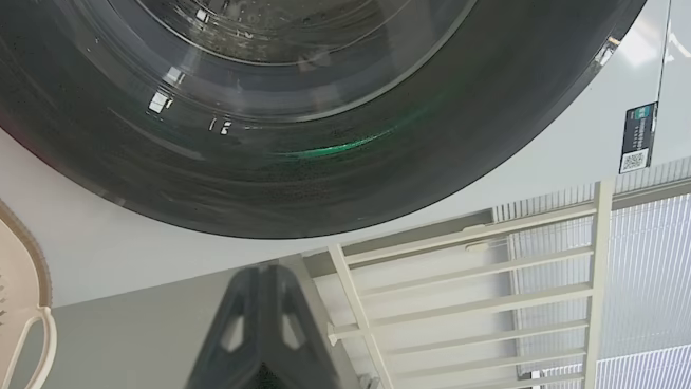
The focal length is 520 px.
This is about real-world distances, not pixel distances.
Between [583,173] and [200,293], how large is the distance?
0.863 m

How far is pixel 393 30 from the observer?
1.177 ft

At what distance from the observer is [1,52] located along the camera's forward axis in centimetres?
30.5

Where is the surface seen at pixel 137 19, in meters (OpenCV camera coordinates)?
(-0.152, -0.129, 0.364)

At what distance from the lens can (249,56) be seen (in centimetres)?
38.1

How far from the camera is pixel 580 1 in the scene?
0.325m

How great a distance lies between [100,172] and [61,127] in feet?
0.139

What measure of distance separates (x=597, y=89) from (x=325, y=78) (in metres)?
0.194

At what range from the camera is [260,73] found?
0.387 meters

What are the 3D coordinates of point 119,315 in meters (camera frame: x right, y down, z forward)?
(-0.361, 0.196, 0.789)

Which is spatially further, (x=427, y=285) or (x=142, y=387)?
(x=427, y=285)

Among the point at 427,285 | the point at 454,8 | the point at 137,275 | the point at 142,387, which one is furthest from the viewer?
the point at 427,285

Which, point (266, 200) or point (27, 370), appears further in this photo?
point (27, 370)

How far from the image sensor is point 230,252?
1.578 ft

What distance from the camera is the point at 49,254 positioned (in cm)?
46.5

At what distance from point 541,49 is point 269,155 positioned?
193 millimetres

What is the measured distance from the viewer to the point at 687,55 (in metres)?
0.398

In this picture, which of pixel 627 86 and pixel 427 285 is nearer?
pixel 627 86

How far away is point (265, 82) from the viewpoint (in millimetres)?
390

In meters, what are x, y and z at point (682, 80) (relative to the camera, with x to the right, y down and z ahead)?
(0.240, -0.082, 0.411)

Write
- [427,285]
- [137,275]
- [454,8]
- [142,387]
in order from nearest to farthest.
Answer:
[454,8] → [137,275] → [142,387] → [427,285]

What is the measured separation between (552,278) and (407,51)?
1.599m

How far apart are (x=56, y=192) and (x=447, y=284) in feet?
5.037
